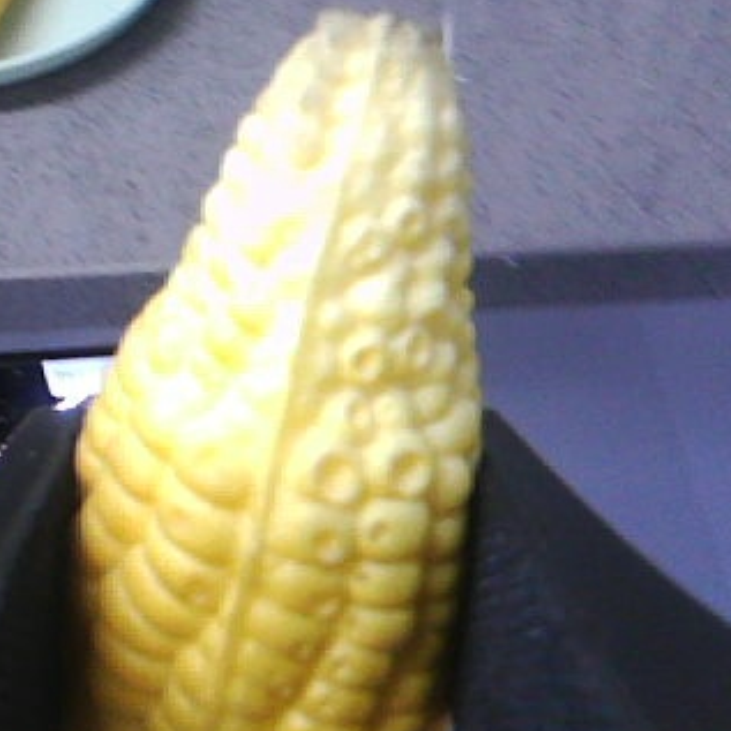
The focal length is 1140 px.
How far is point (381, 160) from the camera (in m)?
0.094
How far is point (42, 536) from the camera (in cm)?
9.5
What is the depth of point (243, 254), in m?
0.095
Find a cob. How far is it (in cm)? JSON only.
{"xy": [277, 457], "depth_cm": 9.0}
